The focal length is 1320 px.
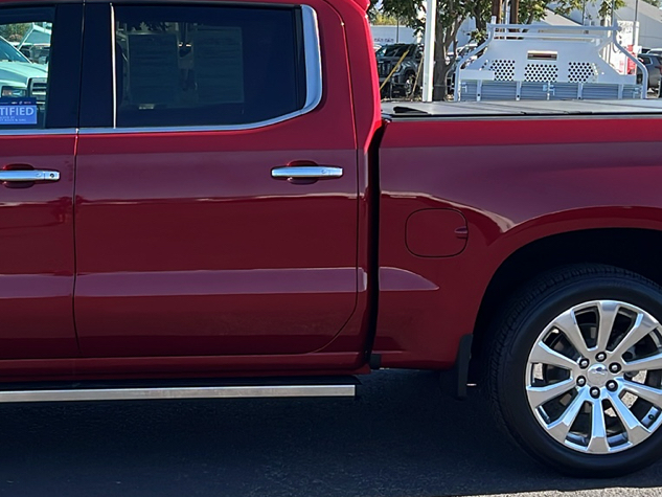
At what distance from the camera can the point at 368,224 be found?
4.95 m

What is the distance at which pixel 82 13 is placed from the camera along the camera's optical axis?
16.0 ft

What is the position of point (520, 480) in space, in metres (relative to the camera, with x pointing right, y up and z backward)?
(0.72, -0.90, -5.33)

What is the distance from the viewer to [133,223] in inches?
187

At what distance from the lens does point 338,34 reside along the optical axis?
200 inches

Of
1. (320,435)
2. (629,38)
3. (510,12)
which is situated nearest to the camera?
(320,435)

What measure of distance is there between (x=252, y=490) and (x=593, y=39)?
1578cm

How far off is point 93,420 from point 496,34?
1478 centimetres

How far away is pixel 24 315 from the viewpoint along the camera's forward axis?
473 cm

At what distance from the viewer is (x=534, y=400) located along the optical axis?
5.19 m

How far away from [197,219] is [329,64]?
2.60 feet

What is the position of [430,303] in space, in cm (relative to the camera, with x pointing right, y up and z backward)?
(37, -21, -505)

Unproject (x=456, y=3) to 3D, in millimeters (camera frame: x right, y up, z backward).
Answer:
(3774, 7448, -40675)

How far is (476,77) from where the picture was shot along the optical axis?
754 inches

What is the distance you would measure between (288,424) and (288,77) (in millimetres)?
1753

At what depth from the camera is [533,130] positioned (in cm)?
510

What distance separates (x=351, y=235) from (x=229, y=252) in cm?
46

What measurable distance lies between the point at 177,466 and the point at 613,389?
1712 millimetres

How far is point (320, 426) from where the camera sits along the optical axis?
19.6 ft

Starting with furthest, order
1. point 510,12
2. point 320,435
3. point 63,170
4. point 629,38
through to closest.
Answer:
1. point 629,38
2. point 510,12
3. point 320,435
4. point 63,170

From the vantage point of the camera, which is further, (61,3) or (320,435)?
(320,435)

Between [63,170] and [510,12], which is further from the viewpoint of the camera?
[510,12]

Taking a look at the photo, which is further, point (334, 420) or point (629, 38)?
point (629, 38)
